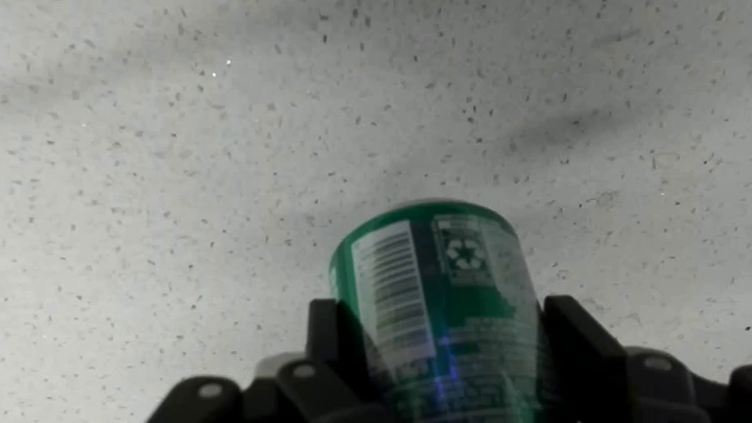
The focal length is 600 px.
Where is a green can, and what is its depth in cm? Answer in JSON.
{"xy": [450, 330], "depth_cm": 13.5}
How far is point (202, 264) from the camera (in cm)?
27.2
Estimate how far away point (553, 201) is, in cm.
26.9
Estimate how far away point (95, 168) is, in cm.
24.3
